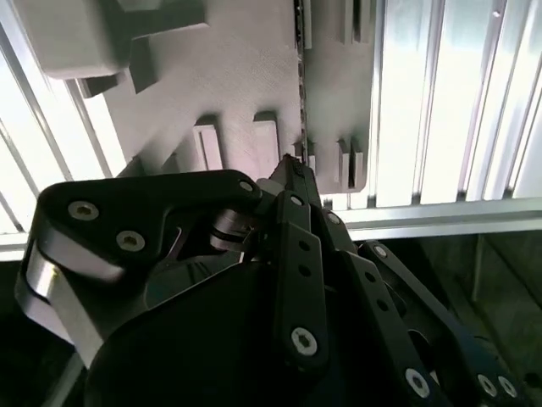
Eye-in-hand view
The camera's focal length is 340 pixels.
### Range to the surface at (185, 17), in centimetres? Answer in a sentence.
Relative to the camera, the surface at (185, 17) sits at a depth of 19.6 cm.

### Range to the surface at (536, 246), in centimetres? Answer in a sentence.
Relative to the camera, the surface at (536, 246) sits at a depth of 114.9 cm.

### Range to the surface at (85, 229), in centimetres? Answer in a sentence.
Relative to the camera, the surface at (85, 229) sits at a depth of 7.2 cm.

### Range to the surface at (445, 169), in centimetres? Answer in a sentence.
Relative to the camera, the surface at (445, 169) sits at a depth of 28.3 cm.

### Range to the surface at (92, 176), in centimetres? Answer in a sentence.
Relative to the camera, the surface at (92, 176) sits at a depth of 30.9 cm.

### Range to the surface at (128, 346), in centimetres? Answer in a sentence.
Relative to the camera, the surface at (128, 346) sits at a depth of 5.7 cm.

